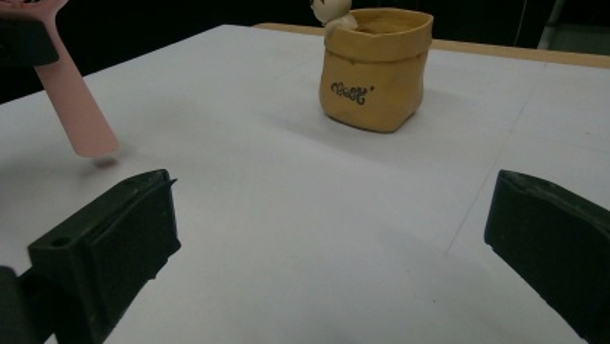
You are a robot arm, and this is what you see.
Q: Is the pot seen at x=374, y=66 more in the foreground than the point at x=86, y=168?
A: Yep
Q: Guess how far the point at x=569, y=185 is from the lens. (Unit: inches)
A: About 7.3 in
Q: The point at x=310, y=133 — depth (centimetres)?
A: About 26.2 cm
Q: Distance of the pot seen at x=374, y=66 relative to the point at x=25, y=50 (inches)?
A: About 8.1 in
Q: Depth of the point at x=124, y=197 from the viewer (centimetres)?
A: About 7.0 cm
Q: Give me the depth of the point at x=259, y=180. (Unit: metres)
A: About 0.221 m
